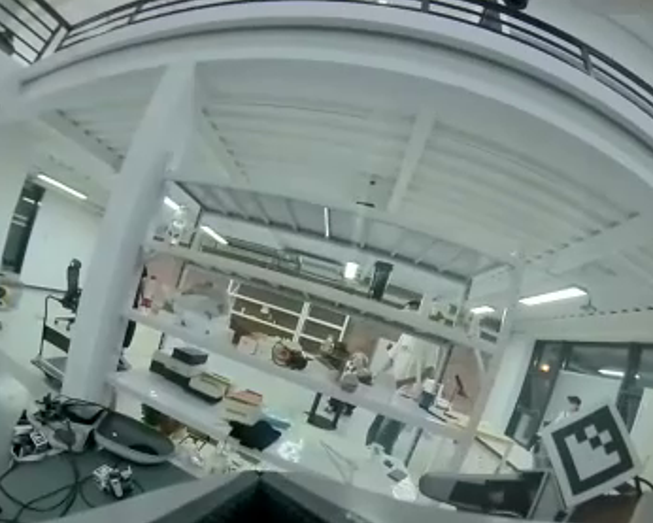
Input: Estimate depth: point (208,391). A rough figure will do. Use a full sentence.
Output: From the lens, point (208,391) is about 150 cm away.
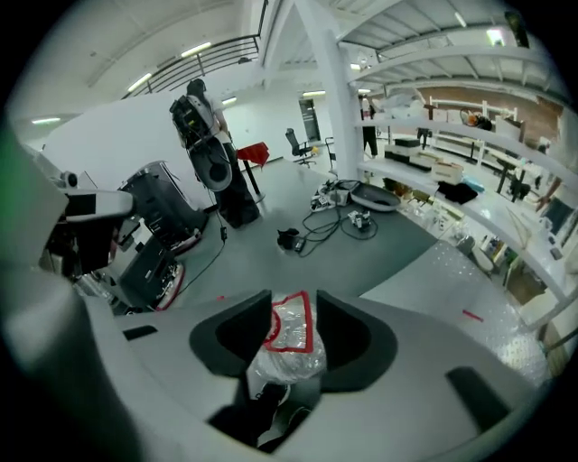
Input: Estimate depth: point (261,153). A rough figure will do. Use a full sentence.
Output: From the lens, point (261,153) is about 154 cm away.
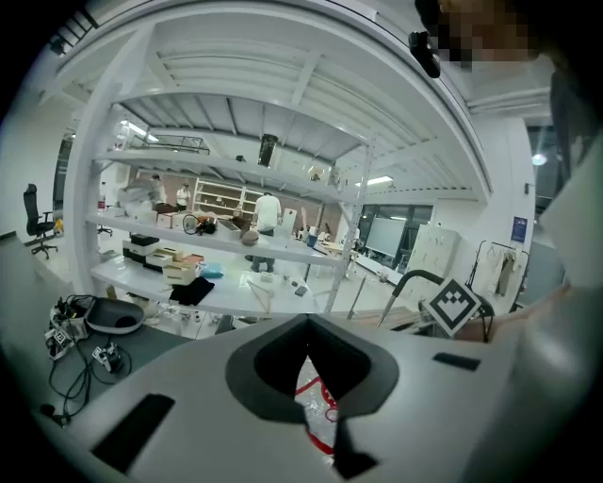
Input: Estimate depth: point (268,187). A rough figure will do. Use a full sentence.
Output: From the lens, point (268,187) is about 122 cm away.
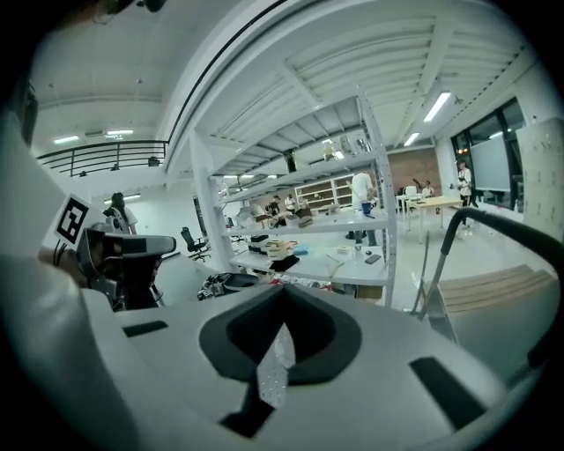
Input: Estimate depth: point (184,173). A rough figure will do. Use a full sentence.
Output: From the lens, point (184,173) is about 346 cm away.
